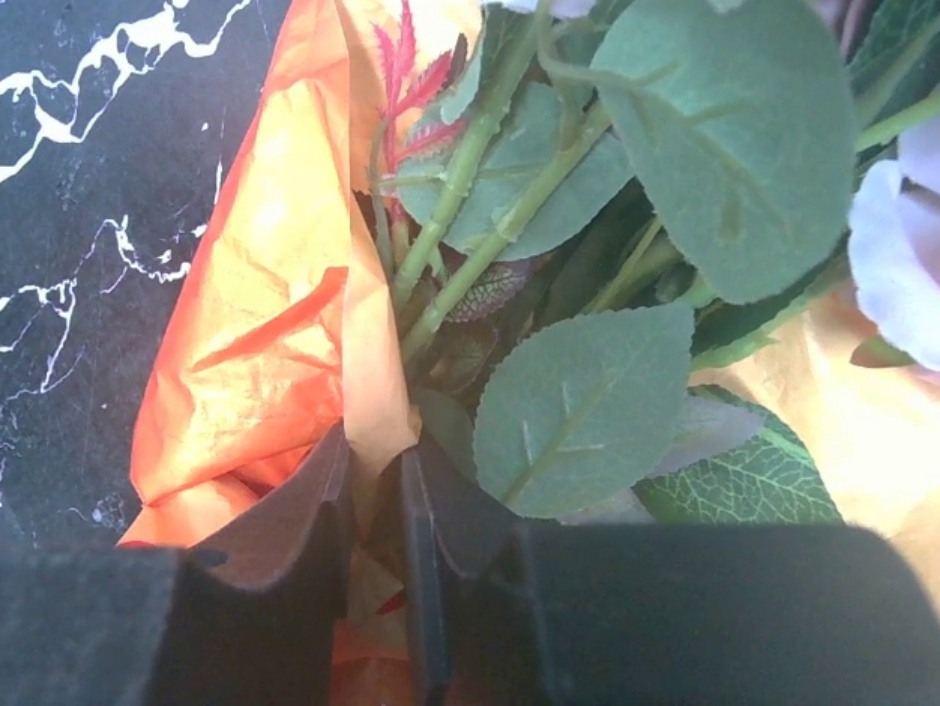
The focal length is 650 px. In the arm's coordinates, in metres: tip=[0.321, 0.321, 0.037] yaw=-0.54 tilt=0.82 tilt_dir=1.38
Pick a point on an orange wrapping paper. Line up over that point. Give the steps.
Orange wrapping paper: at (277, 359)
Going straight down, the gripper lands at: (407, 415)
Error right in the image ≈ -0.018 m
Error up in the image ≈ 0.018 m
Image right, in the arm's axes = (cos(yaw), sin(yaw)) = (cos(-0.54), sin(-0.54)) = (0.858, -0.514)
Image up, in the arm's axes = (-sin(yaw), cos(yaw)) = (0.514, 0.858)
Move = error right × image right + error up × image up = -0.018 × (0.858, -0.514) + 0.018 × (0.514, 0.858) = (-0.006, 0.025) m
Target = tip + move = (0.321, 0.321) + (-0.006, 0.025) = (0.315, 0.346) m
Length of the move = √((-0.006)² + 0.025²) = 0.026 m
Lined up already (within 0.02 m)? 0.026 ≥ 0.02, so no
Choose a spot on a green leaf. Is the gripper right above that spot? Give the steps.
Green leaf: at (583, 401)
Going straight down, the gripper lands at: (407, 415)
Error right in the image ≈ 0.046 m
Error up in the image ≈ 0.015 m
Image right, in the arm's axes = (cos(yaw), sin(yaw)) = (cos(-0.54), sin(-0.54)) = (0.858, -0.514)
Image up, in the arm's axes = (-sin(yaw), cos(yaw)) = (0.514, 0.858)
Move = error right × image right + error up × image up = 0.046 × (0.858, -0.514) + 0.015 × (0.514, 0.858) = (0.047, -0.011) m
Target = tip + move = (0.321, 0.321) + (0.047, -0.011) = (0.368, 0.310) m
Length of the move = √(0.047² + (-0.011)²) = 0.048 m
Lined up (within 0.02 m)? 0.048 ≥ 0.02, so no
